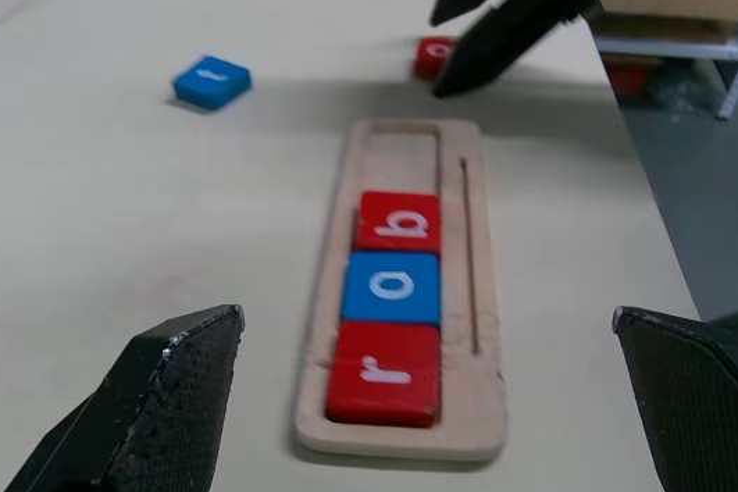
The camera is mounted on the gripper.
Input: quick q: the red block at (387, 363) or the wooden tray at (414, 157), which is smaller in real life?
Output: the red block
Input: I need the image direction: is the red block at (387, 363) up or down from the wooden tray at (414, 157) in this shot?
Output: down
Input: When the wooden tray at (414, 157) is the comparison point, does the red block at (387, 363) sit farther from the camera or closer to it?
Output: closer
